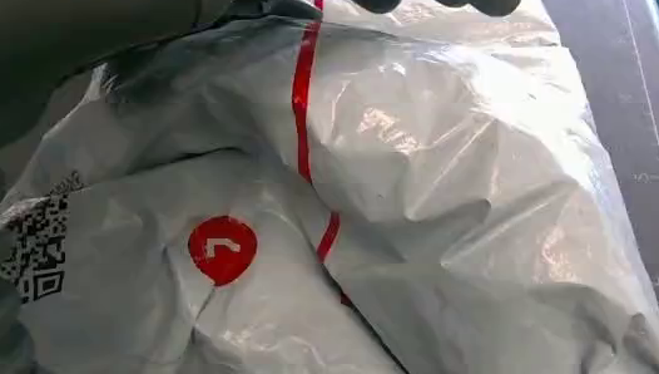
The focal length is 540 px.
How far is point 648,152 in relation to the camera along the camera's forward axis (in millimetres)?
156

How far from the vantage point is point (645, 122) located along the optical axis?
16.6 cm

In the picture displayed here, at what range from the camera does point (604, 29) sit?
0.715 ft

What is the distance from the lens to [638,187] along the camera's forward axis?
147 mm

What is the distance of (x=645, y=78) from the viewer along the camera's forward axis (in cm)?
18.3

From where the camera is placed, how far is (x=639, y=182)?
14.8cm
